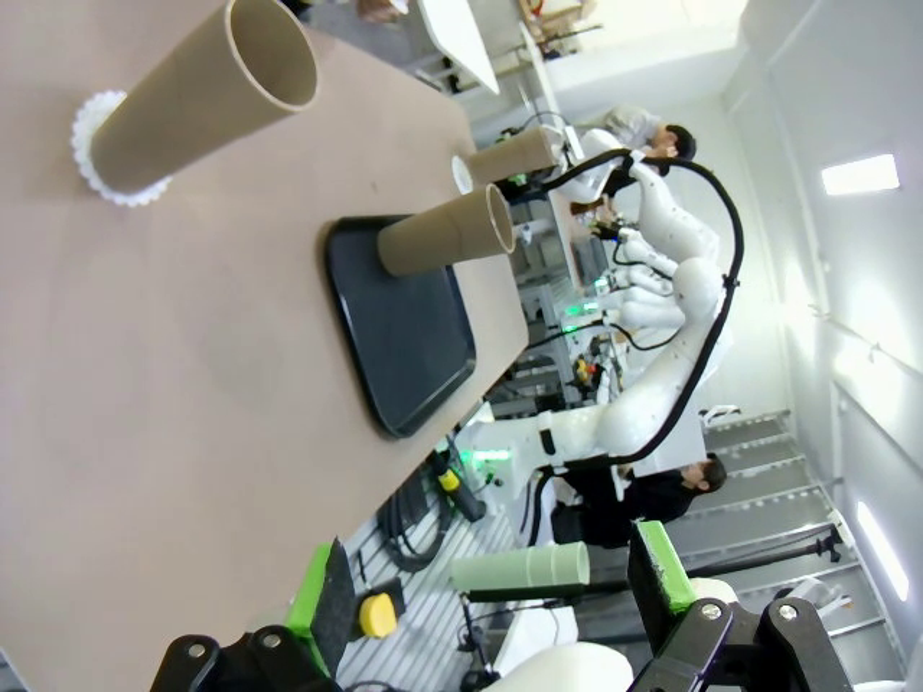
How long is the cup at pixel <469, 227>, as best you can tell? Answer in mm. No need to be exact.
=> 170 mm
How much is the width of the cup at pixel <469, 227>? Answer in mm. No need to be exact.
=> 72 mm
